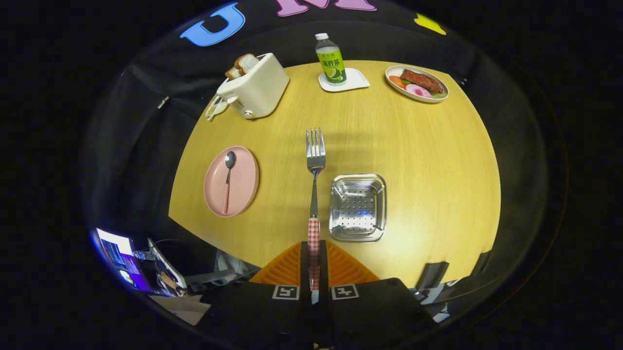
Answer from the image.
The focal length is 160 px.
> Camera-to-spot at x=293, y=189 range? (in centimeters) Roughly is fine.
Around 34 cm
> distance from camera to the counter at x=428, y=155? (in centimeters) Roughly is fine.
Around 27 cm
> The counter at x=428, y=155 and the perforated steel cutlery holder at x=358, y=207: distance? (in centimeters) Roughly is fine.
Around 20 cm
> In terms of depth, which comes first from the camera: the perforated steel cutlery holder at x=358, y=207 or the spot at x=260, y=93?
The perforated steel cutlery holder at x=358, y=207
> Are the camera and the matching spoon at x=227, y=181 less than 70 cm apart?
Yes
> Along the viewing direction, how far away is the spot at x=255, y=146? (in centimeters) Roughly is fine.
Around 41 cm
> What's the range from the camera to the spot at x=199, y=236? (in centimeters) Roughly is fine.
Around 38 cm
